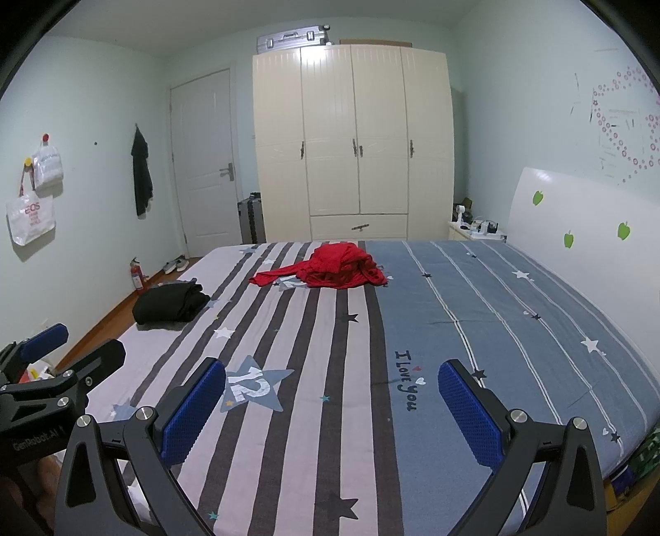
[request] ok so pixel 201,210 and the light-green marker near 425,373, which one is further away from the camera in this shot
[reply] can't see any light-green marker
[request] camera to pixel 241,458 distance pls
[feet]
[reply] 1.2
[request] Could you estimate how far pixel 288,215 is from the camera, in feet?
[reply] 6.3
[request] Do you have the striped bed in sight? (yes/no)
[reply] yes
[request] Give a pixel on a crumpled red garment, and its distance along the optical axis in feet.
[reply] 330,266, 3.0 ft
